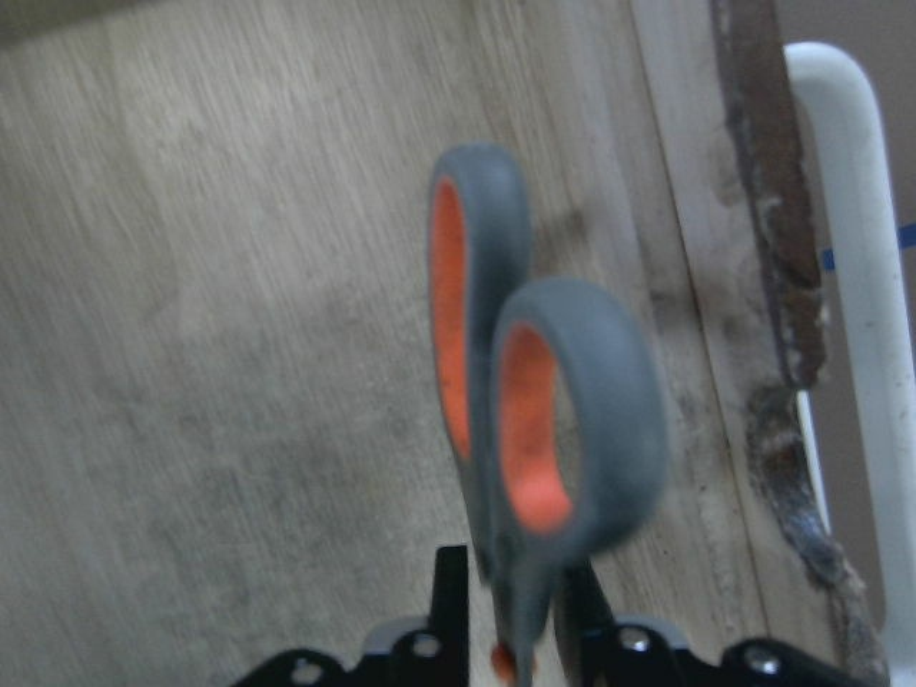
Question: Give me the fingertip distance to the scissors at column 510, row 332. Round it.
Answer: 8 centimeters

